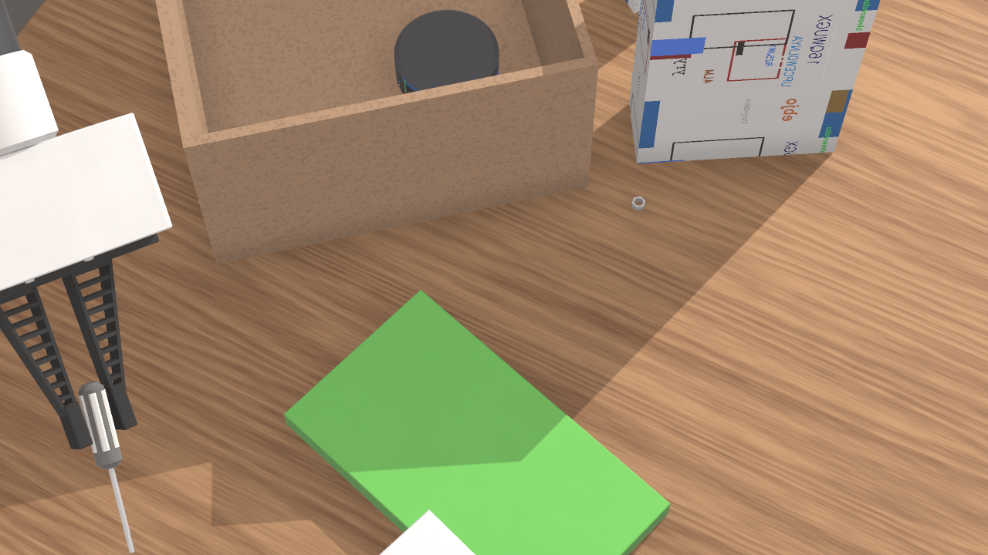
1. How far is the box near (469,445) from where the picture was taken? Measure in metres.
1.31
2. From where this photo was taken, how far away is the screwdriver near (103,440)? Measure in metres.
0.95
3. How far is the screwdriver near (103,440) located from the can near (444,51)? Measure in metres.
0.60
4. Camera distance of the can near (444,51)? Measure in metres.
1.46
5. How far is the spot at (233,452) away from the box near (469,445)? Measure in metres.
0.18
6. What distance separates the spot at (411,318) from the spot at (830,81)? Measure in metres.
0.36
7. need distance the spot at (468,368) to the spot at (639,132)
Measure in metres.
0.24
